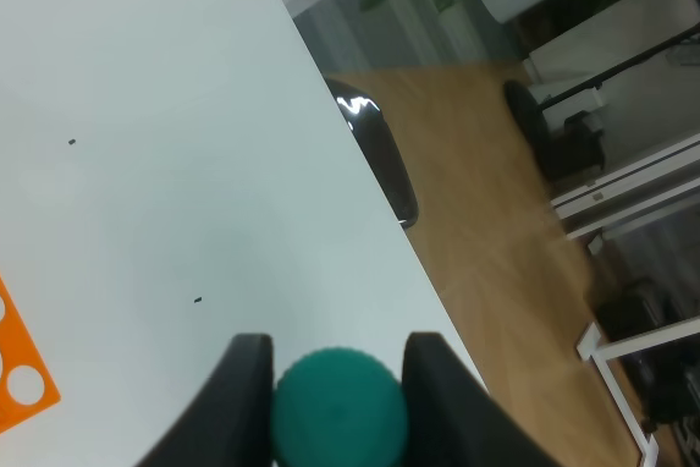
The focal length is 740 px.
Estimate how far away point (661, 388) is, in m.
3.539
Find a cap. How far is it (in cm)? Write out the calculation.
Location: (340, 406)
Edges: (271, 421), (407, 421)
Size in pixels = 407 − 271 = 136 px
True size ≈ 1.9 cm
Depth = focal length × true size ÷ size in pixels = 740 × 1.9 ÷ 136 = 10.3 cm
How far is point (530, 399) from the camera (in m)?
2.616
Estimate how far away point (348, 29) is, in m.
2.725
